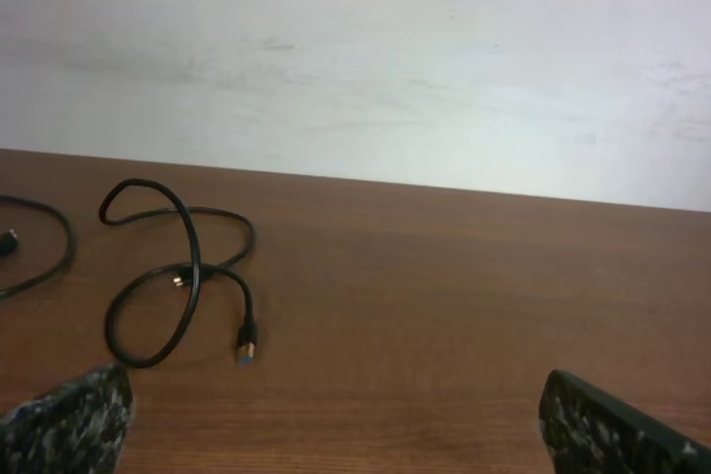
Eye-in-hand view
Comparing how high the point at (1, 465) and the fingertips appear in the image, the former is lower.
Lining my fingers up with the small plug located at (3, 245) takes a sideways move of 31.2 cm left.
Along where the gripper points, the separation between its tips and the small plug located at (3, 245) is 27.2 cm.
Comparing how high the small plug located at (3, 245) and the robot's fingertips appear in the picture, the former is higher.
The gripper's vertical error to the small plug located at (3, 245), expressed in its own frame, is 10.4 cm down.
